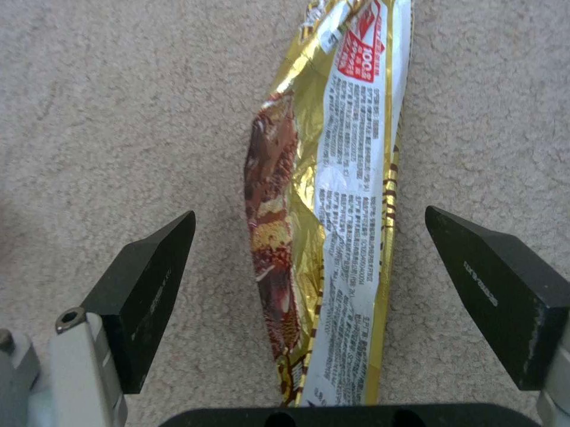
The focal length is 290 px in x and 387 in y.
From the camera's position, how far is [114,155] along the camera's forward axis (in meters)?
0.171

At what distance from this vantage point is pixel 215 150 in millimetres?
164

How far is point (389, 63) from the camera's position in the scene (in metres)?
0.148

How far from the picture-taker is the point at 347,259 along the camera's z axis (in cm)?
12.6

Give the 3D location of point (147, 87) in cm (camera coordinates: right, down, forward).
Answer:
(-8.6, -5.9, 17.9)

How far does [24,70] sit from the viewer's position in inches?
7.60

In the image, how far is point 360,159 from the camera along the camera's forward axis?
0.457 ft

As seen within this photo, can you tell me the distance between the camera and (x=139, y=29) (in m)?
0.191

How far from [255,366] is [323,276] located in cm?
5.0

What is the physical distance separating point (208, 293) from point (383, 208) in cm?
9.0

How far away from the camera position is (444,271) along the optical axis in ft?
0.446

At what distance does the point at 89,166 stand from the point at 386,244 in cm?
16.9

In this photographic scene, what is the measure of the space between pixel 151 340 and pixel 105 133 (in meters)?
0.126

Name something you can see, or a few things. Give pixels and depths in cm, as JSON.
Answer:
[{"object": "gold snack wrapper", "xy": [332, 196], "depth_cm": 13.4}]

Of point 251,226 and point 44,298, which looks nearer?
point 251,226

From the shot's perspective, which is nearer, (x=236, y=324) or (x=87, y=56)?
(x=236, y=324)

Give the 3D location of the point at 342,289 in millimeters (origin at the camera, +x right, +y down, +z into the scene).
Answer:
(23, 23, 119)
